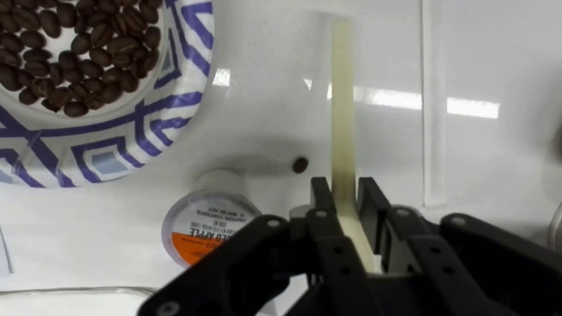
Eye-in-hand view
How far back from the lens is the surface at [384, 282]?
[A] 9.3 cm
[B] 4.4 cm
[C] 6.4 cm
Answer: [A] 9.3 cm
Which one is more distant from the lens: the surface at [173, 234] or the surface at [114, 190]?
[A] the surface at [173, 234]
[B] the surface at [114, 190]
Answer: [B] the surface at [114, 190]
From this vantage point, how far off is the surface at [358, 108]?
[A] 33.3 cm
[B] 11.5 cm
[C] 19.6 cm
[D] 6.8 cm
Answer: [C] 19.6 cm
